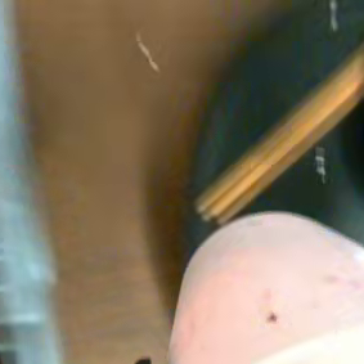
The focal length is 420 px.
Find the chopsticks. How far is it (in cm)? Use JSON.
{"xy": [310, 117], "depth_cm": 25.5}
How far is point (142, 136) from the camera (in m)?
0.226
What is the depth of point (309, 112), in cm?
25.4
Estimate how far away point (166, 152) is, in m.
0.231
